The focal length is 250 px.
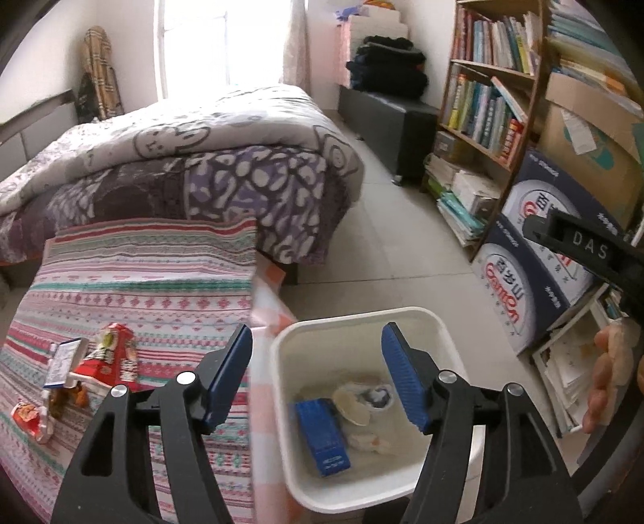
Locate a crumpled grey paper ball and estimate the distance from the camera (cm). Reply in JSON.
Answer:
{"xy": [376, 397], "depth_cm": 39.4}

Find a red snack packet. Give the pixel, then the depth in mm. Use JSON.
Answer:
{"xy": [115, 359], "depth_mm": 198}

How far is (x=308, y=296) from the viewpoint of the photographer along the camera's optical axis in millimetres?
660

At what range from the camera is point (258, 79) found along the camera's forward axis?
1.871m

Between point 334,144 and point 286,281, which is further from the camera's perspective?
point 286,281

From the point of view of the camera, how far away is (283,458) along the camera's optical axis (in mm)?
186

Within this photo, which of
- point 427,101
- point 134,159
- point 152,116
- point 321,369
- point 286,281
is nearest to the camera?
point 321,369

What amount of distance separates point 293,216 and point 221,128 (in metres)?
0.259

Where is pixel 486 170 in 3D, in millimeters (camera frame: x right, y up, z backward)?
(751, 427, -851)

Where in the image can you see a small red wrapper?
[28, 417]

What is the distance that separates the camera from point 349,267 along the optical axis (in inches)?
29.23

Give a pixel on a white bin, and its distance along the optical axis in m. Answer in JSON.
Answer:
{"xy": [439, 327], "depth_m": 0.299}

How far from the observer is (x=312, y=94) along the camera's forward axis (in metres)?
1.967

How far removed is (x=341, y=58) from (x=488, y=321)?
6.872ft

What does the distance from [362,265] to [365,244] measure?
100 millimetres

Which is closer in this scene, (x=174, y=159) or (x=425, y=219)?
(x=174, y=159)

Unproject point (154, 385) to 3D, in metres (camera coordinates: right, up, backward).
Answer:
(-0.191, -0.139, -0.220)

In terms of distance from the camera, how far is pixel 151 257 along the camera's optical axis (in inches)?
14.05

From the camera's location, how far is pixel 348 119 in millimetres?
1750

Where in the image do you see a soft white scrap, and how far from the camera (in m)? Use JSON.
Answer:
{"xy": [368, 441], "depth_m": 0.382}

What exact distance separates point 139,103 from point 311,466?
3.083 m

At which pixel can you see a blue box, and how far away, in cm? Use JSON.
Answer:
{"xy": [322, 435], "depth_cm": 36.1}

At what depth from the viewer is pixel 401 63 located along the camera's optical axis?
1.136 metres
